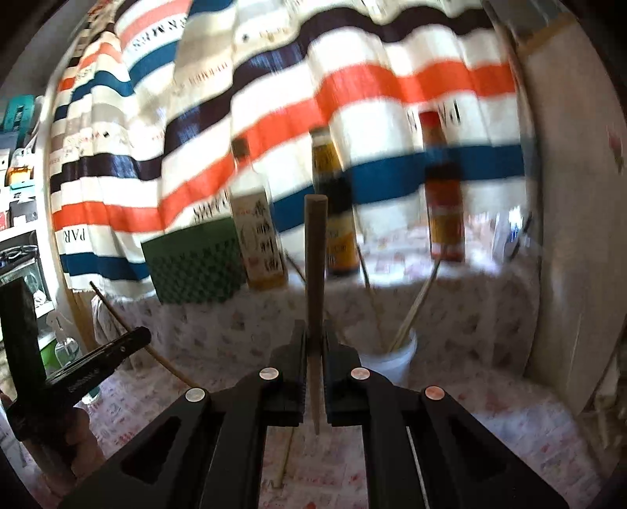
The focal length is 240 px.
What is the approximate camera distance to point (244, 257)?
0.376 metres

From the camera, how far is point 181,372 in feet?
1.346

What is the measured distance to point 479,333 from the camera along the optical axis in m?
0.318

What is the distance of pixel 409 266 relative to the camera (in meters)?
0.371

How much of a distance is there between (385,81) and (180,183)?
0.408m

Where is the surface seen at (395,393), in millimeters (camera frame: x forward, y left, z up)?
(71, -28, -45)

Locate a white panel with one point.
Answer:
(568, 235)

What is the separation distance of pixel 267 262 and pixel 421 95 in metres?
0.385

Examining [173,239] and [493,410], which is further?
[173,239]

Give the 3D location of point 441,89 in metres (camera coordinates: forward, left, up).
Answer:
(0.255, -0.195, 0.265)

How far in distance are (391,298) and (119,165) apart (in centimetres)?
64.1

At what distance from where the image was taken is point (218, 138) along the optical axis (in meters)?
0.390

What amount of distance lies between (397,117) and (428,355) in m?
0.373

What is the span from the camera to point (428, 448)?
0.050 metres

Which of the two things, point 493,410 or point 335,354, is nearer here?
point 335,354

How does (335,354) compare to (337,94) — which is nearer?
(335,354)

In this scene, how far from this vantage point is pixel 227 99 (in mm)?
350

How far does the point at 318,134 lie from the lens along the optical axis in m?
0.333
